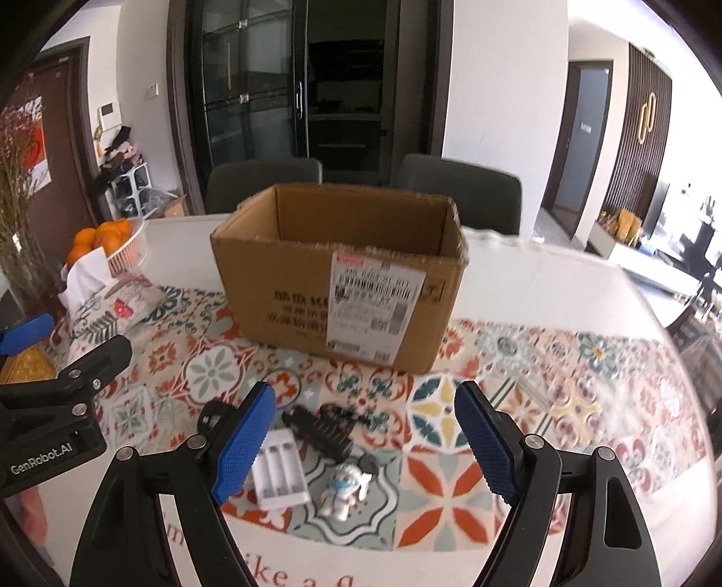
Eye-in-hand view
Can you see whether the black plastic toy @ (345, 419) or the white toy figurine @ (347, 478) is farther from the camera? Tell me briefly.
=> It would be the black plastic toy.
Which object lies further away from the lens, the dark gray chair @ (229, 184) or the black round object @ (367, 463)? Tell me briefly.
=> The dark gray chair is more distant.
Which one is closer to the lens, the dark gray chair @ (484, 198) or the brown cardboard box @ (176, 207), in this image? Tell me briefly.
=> the dark gray chair
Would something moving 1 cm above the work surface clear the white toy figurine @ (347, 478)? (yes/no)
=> No
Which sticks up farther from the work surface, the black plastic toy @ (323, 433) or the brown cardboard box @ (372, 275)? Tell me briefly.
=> The brown cardboard box is taller.
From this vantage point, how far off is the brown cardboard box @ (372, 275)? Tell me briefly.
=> Estimated at 22.1 cm.
